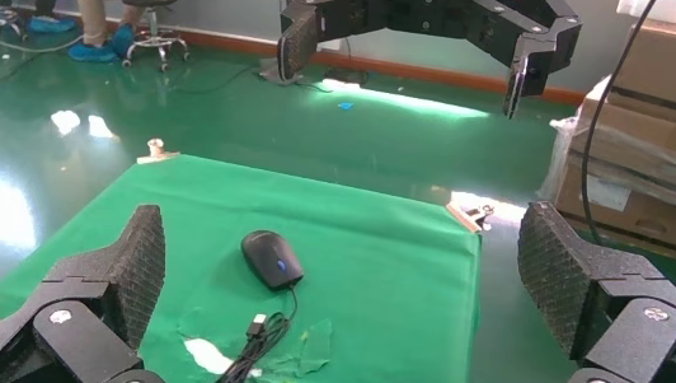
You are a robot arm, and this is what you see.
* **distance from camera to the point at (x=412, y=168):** 223 cm
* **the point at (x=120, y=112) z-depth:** 248 cm
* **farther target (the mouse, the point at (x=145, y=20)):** the point at (x=145, y=20)
